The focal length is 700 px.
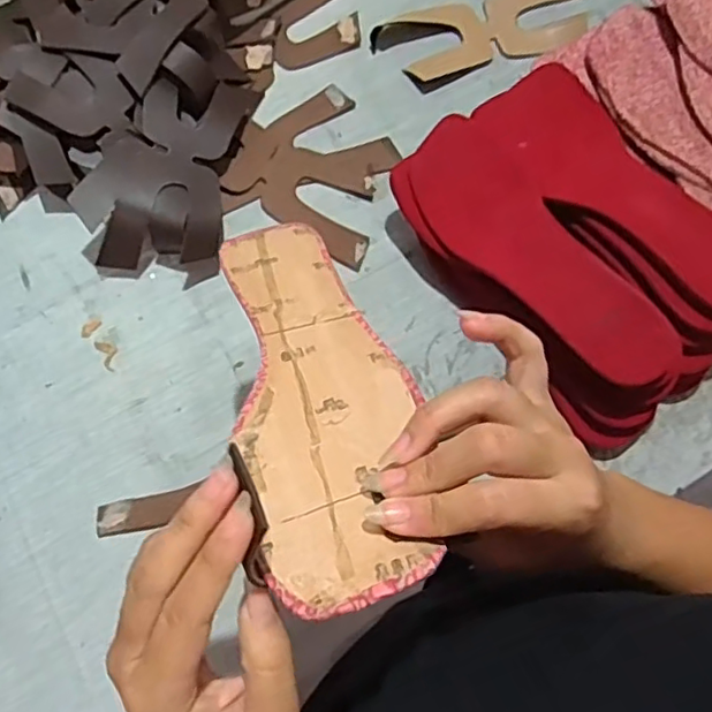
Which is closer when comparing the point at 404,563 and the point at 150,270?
the point at 404,563

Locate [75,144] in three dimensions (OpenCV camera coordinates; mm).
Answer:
(-223, -167, 545)

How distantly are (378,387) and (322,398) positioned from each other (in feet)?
0.082

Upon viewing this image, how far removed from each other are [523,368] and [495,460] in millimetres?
57

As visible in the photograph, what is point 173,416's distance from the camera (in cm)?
53.1

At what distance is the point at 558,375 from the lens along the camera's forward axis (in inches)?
20.11

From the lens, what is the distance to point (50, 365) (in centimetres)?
53.8

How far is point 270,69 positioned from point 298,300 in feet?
1.193

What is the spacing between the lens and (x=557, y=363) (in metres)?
0.506

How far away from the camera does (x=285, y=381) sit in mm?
309

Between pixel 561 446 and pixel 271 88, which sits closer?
pixel 561 446

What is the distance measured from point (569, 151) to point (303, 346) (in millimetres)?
305

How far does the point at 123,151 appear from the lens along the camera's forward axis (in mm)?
537

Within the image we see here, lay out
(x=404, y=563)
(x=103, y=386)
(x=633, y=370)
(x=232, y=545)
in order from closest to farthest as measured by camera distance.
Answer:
(x=232, y=545) → (x=404, y=563) → (x=633, y=370) → (x=103, y=386)

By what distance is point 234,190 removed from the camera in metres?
0.593

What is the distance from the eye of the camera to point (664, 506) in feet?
1.066

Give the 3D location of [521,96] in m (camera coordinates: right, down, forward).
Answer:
(0.122, -0.194, 0.544)

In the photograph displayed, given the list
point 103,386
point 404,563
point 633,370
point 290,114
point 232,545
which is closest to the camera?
point 232,545

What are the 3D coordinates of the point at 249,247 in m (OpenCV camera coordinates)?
(-0.062, -0.061, 0.396)

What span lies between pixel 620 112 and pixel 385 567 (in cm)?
46.8

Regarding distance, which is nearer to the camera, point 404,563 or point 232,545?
point 232,545

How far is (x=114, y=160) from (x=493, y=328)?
0.380 metres

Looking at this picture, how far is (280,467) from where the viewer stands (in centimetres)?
27.2
